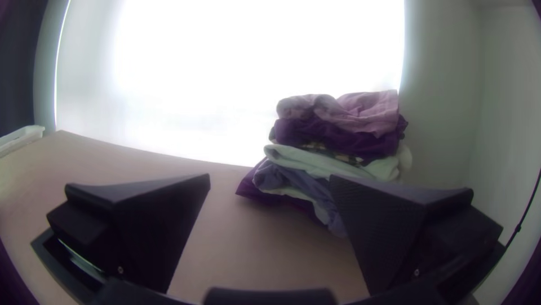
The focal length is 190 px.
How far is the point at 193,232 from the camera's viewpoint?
278 mm

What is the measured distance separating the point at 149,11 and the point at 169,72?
30.4 cm

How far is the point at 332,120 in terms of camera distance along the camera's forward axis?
32.4 centimetres

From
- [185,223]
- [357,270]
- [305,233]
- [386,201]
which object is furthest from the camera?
[305,233]

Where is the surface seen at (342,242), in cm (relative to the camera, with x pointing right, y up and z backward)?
(13.1, -20.7, -29.6)

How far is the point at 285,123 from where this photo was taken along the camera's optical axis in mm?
355

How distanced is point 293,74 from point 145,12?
0.682 metres

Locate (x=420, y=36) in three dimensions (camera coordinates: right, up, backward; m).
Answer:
(0.644, 0.398, -0.574)

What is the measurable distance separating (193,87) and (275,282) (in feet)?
2.161

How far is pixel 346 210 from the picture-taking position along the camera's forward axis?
3.37 inches

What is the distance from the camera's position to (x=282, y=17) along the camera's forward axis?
62.3 centimetres

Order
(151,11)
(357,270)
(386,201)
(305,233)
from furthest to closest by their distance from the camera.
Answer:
(151,11), (305,233), (357,270), (386,201)

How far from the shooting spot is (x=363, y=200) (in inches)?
2.79

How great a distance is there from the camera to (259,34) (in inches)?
25.04

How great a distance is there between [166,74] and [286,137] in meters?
0.569

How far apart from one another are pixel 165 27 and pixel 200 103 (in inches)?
13.75

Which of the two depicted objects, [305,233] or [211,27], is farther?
[211,27]

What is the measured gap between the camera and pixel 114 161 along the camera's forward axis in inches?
16.83

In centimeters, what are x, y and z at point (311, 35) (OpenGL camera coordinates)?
(15.0, 34.7, -64.4)

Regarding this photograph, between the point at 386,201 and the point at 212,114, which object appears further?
the point at 212,114

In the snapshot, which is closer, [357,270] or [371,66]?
[357,270]

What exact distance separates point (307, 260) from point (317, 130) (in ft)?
0.728

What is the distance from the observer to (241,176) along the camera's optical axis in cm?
51.2
